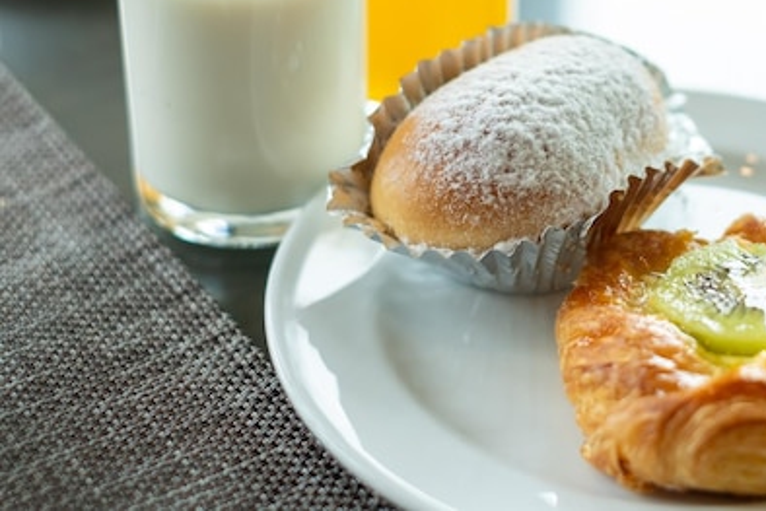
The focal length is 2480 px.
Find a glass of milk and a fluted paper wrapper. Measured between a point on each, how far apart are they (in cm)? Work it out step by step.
Glass of milk: at (238, 22), depth ≈ 57.1 cm
Fluted paper wrapper: at (555, 241), depth ≈ 55.1 cm
Gap in the image plane ≈ 8.9 cm
Depth gap = 57.1 - 55.1 = 2.0 cm
Straight-line distance = √(gap in the image plane² + depth gap²) = √(8.9² + 2.0²) = 9.1 cm
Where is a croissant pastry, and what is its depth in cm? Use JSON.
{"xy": [724, 360], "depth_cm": 51.8}
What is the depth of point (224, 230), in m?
0.596
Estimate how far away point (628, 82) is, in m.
0.584
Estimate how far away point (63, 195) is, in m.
0.613
